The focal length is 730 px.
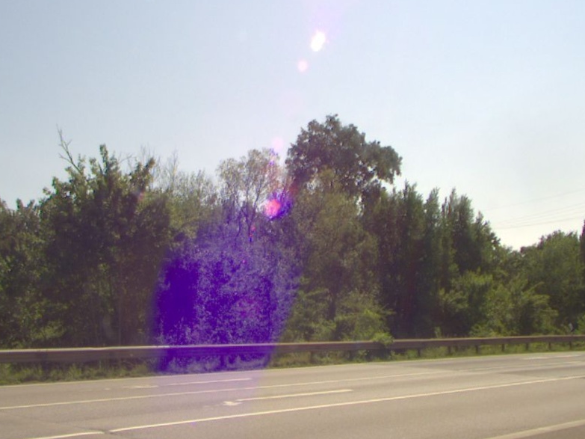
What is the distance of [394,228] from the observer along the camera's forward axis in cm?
5481

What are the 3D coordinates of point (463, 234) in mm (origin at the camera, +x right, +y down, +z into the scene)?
(13725, 1259, 61621)

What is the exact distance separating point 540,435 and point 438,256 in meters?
44.0

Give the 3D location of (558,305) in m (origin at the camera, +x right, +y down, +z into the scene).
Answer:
(22.53, 7.19, 64.95)

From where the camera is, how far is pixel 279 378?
18819 mm

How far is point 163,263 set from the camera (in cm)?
2381

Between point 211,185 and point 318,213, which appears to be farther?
point 211,185

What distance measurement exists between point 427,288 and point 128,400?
139 ft

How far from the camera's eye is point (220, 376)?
63.4 ft

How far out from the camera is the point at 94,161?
22.1 metres

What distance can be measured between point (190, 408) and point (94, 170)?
1179cm

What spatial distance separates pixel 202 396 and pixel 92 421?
3.98m

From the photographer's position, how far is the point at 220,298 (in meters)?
31.4

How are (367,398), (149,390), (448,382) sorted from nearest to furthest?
(367,398), (149,390), (448,382)

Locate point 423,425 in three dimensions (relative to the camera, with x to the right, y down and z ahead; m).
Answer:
(1.88, 2.86, 10.59)

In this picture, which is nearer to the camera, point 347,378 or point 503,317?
point 347,378

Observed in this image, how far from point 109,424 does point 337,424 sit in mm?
3337

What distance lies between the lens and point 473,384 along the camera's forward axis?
58.6ft

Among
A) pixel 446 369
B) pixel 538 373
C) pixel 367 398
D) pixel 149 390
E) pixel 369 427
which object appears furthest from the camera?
pixel 446 369

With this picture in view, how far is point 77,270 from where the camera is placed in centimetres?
2301

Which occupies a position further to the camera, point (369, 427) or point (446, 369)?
point (446, 369)

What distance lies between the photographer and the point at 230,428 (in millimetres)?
10026

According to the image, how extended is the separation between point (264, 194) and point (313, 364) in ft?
105
